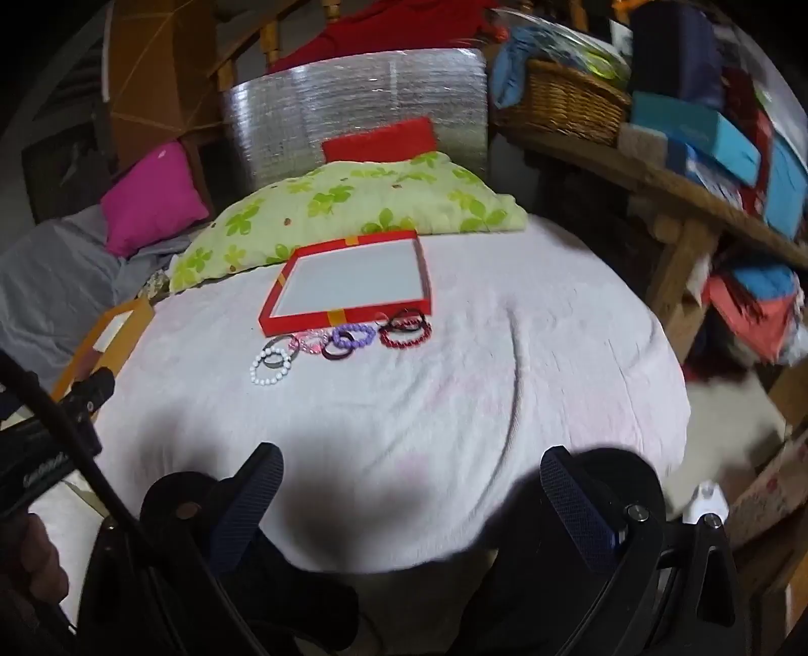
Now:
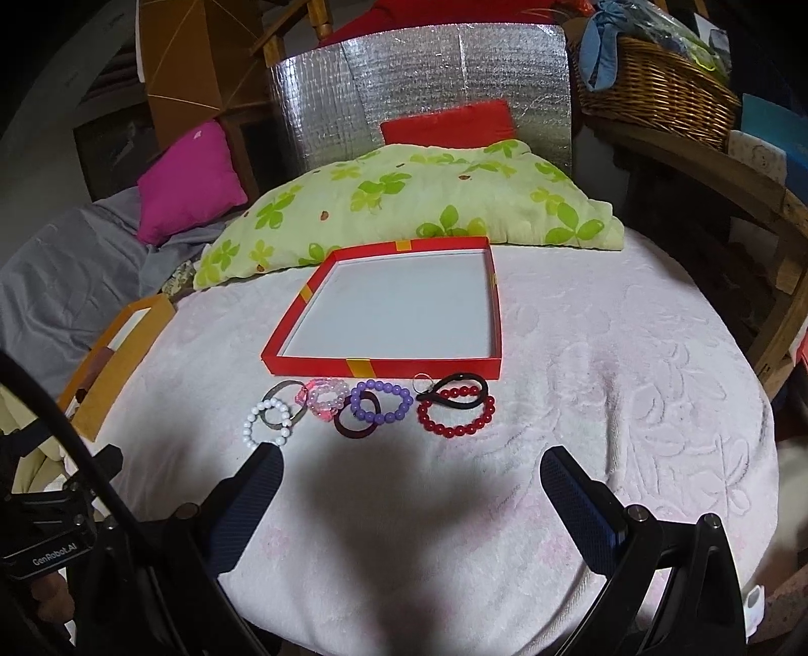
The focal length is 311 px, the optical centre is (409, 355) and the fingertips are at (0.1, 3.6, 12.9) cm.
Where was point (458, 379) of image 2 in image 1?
[405, 315]
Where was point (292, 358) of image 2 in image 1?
[283, 317]
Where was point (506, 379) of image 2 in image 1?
[436, 315]
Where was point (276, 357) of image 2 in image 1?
[270, 318]
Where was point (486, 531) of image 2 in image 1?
[439, 398]
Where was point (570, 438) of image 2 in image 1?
[486, 342]
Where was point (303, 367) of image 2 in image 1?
[292, 323]
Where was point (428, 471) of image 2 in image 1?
[393, 370]
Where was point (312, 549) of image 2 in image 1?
[320, 432]
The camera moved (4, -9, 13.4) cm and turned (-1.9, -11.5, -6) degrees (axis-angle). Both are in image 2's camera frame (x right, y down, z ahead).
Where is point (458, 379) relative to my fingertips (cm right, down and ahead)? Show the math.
In image 1: (405, 315)
Lens distortion: small
With the camera's turn undone = (405, 315) rotated by (1.9, 11.5, 6) degrees = (473, 307)
Shift in y = 307 - 379 = -72 px
Pixels from centre = 307 - 355 = -48 px
Depth = (focal length * move down - pixels from centre * move ahead) / shift = (311 * (-9) - (-48) * 13.4) / (-72) = (-2799 - (-643.2)) / (-72) = -2155.8 / (-72) = 29.9 cm
Right of the camera = (x - centre x) * depth / focal length = (458 - 409) * 29.9 / 311 = 4.7 cm
Down from the camera = (y - centre y) * depth / focal length = (379 - 355) * 29.9 / 311 = 2.3 cm
From the fingertips = (right, down, depth) - fingertips = (4.7, 2.3, 29.9) - (0.1, 3.6, 12.9) = (4.6, -1.3, 17.0) cm
Would closing now pinch that exact spot? no
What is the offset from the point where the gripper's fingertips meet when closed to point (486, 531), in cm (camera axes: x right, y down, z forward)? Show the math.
In image 1: (439, 398)
Lens distortion: too large to triangulate
Depth by eye ≈ 20.5 cm
Right of the camera ≈ 5.8 cm
Down from the camera ≈ 13.4 cm
From the fingertips = (right, down, depth) - fingertips = (5.8, 13.4, 20.5) - (0.1, 3.6, 12.9) = (5.7, 9.8, 7.6) cm
Would closing now pinch that exact spot? no
